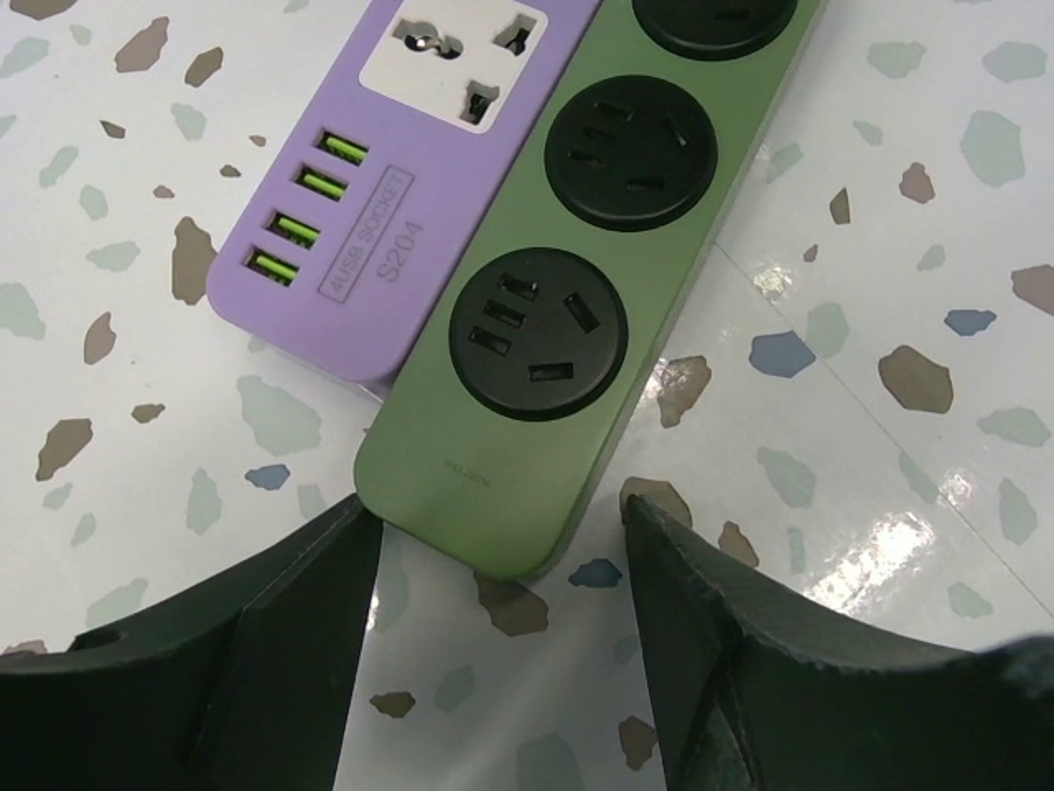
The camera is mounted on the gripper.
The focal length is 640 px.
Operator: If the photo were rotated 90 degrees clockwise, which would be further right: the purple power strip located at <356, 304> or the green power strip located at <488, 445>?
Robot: the purple power strip
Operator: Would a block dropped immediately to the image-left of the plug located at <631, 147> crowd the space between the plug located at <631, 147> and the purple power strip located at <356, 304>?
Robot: yes
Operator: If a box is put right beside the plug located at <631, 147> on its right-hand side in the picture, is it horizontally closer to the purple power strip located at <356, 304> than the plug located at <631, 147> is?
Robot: no
